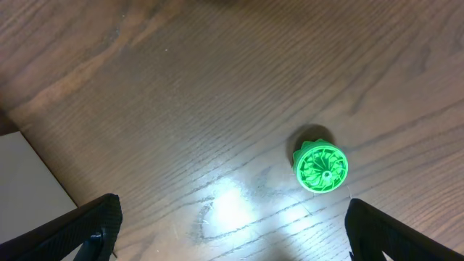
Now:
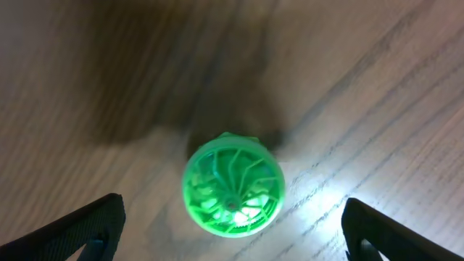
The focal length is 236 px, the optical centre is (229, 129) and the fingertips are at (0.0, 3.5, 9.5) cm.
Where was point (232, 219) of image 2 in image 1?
[322, 181]
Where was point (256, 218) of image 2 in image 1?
[335, 180]
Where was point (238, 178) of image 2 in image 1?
[327, 163]
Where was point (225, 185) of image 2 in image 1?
[321, 167]
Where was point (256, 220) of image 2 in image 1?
[335, 181]
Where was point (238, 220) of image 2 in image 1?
[327, 183]
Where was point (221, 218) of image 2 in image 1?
[318, 184]
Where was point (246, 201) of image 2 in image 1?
[331, 172]
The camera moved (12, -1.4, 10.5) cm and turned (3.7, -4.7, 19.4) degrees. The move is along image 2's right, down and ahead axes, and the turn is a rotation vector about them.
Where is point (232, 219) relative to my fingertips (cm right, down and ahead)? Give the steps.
Same point in image 1: (322, 181)
Lens distortion: small
With the camera's turn undone = (322, 181) rotated by (-3.7, 4.7, -19.4) degrees = (362, 160)
Disparity in x = 362 - 232 = 130 px
Pixels from centre = 362 - 229 = 133 px
Depth = (focal length * move right - pixels from centre * move ahead) / disparity = (236 * 12 - 133 * 10.5) / 130 = (2832 - 1396.5) / 130 = 1435.5 / 130 = 11.0 cm
Right of the camera = (x - centre x) * depth / focal length = (232 - 229) * 11.0 / 236 = 0.1 cm
Down from the camera = (y - centre y) * depth / focal length = (219 - 129) * 11.0 / 236 = 4.2 cm
From the fingertips = (right, down, depth) - fingertips = (0.1, 4.2, 11.0) - (0.0, 3.5, 9.5) = (0.1, 0.7, 1.5) cm
Would closing now pinch that exact spot? maybe
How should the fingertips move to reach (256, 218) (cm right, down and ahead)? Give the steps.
Same point in image 1: (335, 180)
Lens distortion: small
With the camera's turn undone = (335, 180) rotated by (-3.7, 4.7, -19.4) degrees = (375, 155)
Disparity in x = 375 - 256 = 119 px
Pixels from centre = 375 - 229 = 146 px
Depth = (focal length * move right - pixels from centre * move ahead) / disparity = (236 * 12 - 146 * 10.5) / 119 = (2832 - 1533) / 119 = 1299 / 119 = 10.9 cm
Right of the camera = (x - centre x) * depth / focal length = (256 - 229) * 10.9 / 236 = 1.2 cm
Down from the camera = (y - centre y) * depth / focal length = (218 - 129) * 10.9 / 236 = 4.1 cm
From the fingertips = (right, down, depth) - fingertips = (1.2, 4.1, 10.9) - (0.0, 3.5, 9.5) = (1.2, 0.6, 1.4) cm
Would closing now pinch that exact spot? maybe
